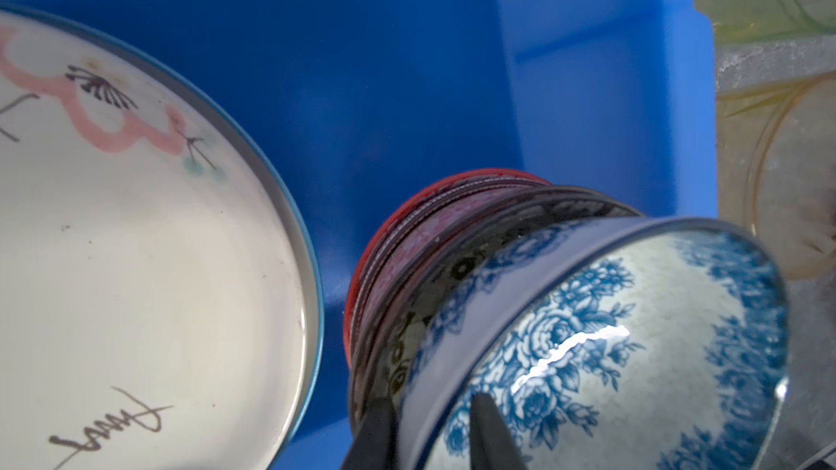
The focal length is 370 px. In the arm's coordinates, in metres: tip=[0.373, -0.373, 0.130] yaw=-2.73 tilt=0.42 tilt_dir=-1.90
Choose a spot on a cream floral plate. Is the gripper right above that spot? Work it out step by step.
Cream floral plate: at (108, 286)
Where the gripper would land: (362, 279)
Gap right in the picture: about -0.099 m
Gap up in the picture: about 0.017 m
Picture right, in the arm's axes = (cos(yaw), sin(yaw)) = (cos(-2.73), sin(-2.73)) = (-0.916, -0.400)
Picture up, in the arm's axes = (-sin(yaw), cos(yaw)) = (0.400, -0.916)
Move = gap right * picture right + gap up * picture up = -0.099 * (-0.916, -0.400) + 0.017 * (0.400, -0.916) = (0.097, 0.024) m
Goal = tip + move = (0.373, -0.373) + (0.097, 0.024) = (0.470, -0.349) m
Distance to move = sqrt(0.097^2 + 0.024^2) = 0.100 m
Lined up (within 0.02 m)? 0.100 >= 0.02, so no
